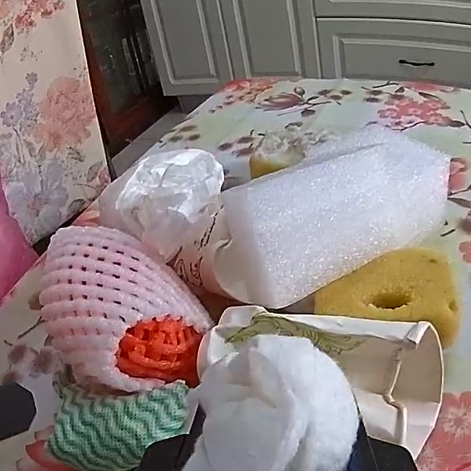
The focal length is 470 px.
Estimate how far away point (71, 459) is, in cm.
17.9
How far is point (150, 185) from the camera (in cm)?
25.0
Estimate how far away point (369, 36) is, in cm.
146.5
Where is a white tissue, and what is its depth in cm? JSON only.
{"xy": [274, 446], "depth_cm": 8.6}
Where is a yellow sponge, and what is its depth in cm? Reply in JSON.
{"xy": [406, 285], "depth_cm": 20.8}
